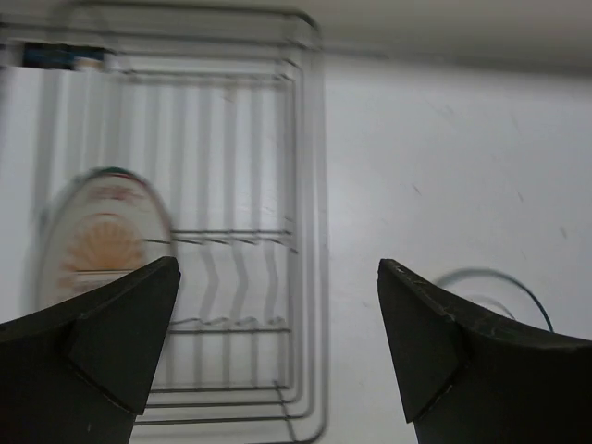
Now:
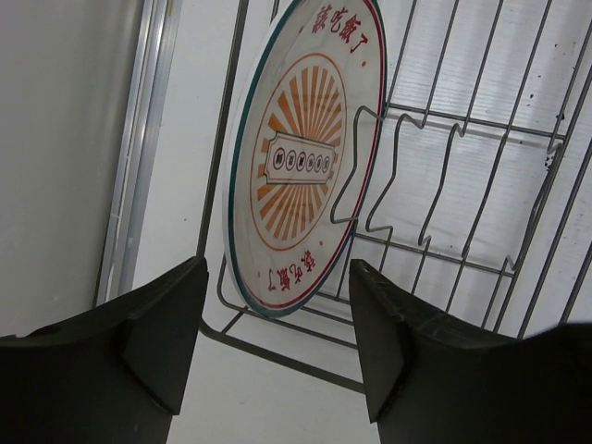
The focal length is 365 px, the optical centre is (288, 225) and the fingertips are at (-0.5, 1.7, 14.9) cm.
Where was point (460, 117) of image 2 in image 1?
[229, 231]
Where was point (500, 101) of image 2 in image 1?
[252, 216]
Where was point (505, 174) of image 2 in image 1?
[267, 262]
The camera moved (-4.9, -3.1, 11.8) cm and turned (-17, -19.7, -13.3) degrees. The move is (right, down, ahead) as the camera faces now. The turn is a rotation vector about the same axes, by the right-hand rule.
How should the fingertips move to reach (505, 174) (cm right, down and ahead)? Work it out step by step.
In image 1: (267, 262)
Lens distortion: small
Corrected for the turn = (267, 262) rotated by (17, 19.7, 13.3) degrees = (401, 161)
Shift in x = 401 − 505 = -104 px
Pixels from centre = 401 − 288 = 113 px
Depth = (focal length × move right − pixels from centre × move ahead) / shift = (365 × (-4.9) − 113 × 11.8) / (-104) = (-1788.5 − 1333.4) / (-104) = -3121.9 / (-104) = 30.0 cm
Right of the camera ≈ 18.0 cm
Down from the camera ≈ -4.3 cm
Offset = (right, down, depth) − fingertips = (18.0, -4.3, 30.0) − (-0.5, 1.7, 14.9) = (18.5, -6.0, 15.1) cm
Would closing now pinch that exact spot? no
